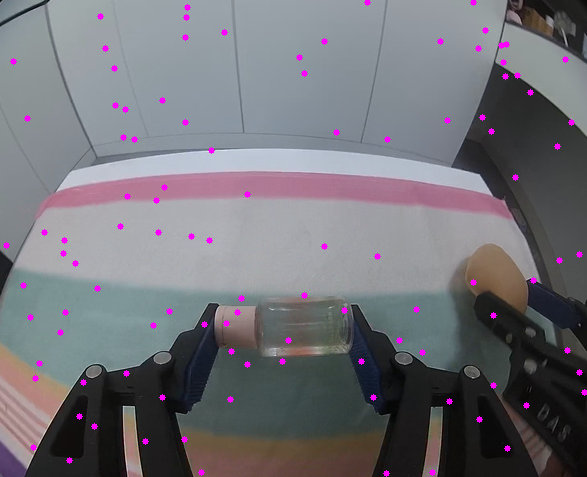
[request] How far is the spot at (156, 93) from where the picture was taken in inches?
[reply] Roughly 29.8 inches
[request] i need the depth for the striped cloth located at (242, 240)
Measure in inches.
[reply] Roughly 6.6 inches
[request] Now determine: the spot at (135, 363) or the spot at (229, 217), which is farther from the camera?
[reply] The spot at (229, 217)
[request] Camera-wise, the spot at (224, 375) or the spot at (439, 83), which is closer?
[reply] The spot at (224, 375)
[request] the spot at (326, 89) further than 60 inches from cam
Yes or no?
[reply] No
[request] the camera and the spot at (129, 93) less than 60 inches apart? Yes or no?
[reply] Yes
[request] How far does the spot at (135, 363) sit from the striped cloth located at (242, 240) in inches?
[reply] Roughly 4.3 inches
